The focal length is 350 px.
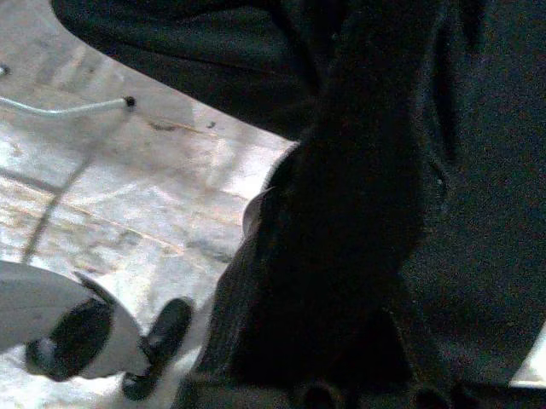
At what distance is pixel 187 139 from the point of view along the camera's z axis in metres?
0.883

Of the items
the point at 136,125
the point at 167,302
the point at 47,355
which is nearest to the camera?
the point at 47,355

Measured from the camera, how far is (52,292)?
0.323 m

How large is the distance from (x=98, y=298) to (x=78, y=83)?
0.866m

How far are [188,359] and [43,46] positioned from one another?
1.084 m

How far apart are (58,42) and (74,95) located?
0.865 ft

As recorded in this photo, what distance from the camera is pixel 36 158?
0.910 meters

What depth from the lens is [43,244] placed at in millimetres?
798

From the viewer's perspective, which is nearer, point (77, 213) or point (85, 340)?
point (85, 340)

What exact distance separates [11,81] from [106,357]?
1048 millimetres

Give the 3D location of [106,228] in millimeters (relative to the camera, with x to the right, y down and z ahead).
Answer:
(-389, 60, 797)

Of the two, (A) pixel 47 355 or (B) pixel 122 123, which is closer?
(A) pixel 47 355

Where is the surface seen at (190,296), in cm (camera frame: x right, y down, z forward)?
(-17.2, 19.5, 71.4)

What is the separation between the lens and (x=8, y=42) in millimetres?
1127

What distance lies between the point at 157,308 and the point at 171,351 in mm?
96

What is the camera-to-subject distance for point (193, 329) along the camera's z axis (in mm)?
689

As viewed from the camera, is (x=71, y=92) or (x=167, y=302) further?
(x=71, y=92)

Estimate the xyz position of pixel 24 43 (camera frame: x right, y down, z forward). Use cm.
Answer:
(-81.5, -52.5, 111.8)

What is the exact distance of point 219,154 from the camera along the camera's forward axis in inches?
33.59

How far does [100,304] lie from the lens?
377 mm

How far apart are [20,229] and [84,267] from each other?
210mm

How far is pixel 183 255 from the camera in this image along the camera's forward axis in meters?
0.751

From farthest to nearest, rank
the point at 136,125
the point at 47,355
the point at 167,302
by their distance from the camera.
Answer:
1. the point at 136,125
2. the point at 167,302
3. the point at 47,355
